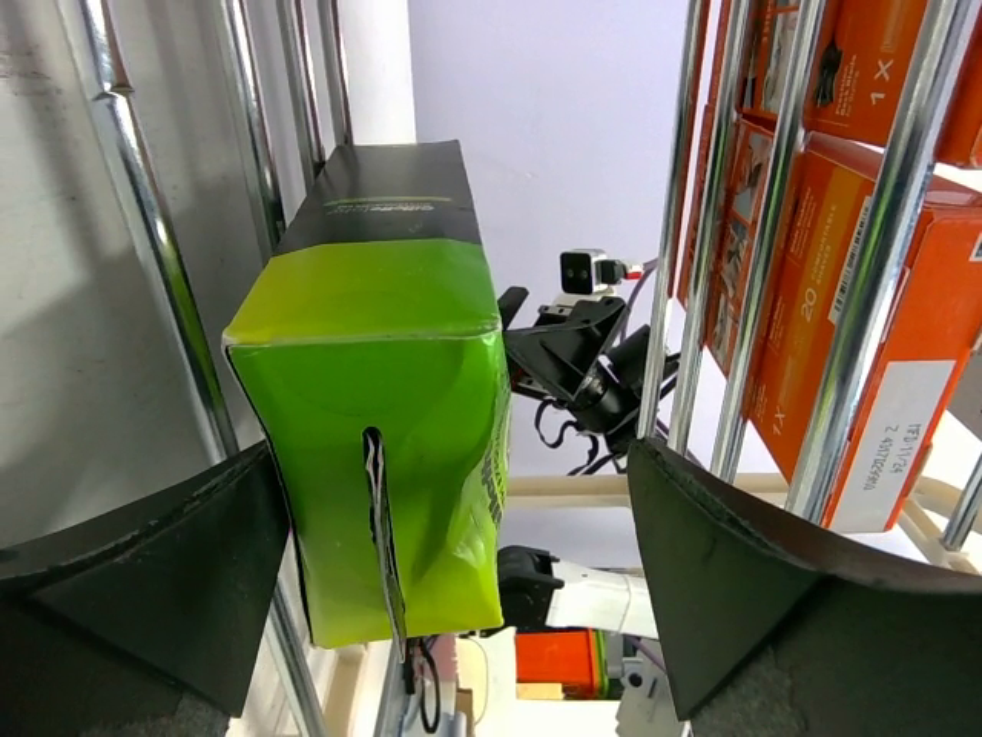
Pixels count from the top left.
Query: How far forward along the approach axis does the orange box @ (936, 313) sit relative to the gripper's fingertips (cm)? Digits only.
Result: 2
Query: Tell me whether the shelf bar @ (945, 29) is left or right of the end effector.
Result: right
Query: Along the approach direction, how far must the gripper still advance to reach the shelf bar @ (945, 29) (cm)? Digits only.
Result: 4
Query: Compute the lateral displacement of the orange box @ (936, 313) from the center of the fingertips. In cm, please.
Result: 11 to the right
